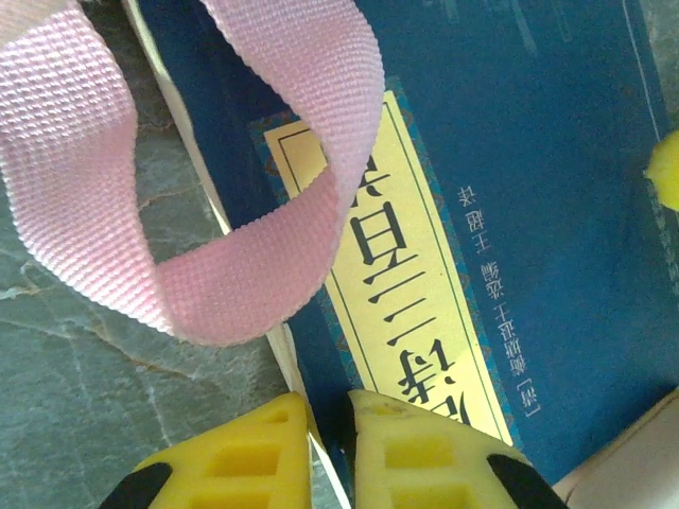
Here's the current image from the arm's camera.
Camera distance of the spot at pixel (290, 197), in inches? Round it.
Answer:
3 in or so.
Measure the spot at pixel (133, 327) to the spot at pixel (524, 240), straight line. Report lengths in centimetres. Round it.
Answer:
Approximately 9 cm.
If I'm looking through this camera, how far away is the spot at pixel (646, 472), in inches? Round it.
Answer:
Looks like 4 in.
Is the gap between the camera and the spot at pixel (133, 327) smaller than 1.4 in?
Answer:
No.
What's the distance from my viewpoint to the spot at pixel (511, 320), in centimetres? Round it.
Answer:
10 cm or so.
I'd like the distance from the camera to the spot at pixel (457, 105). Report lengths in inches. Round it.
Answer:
It's 4 in away.
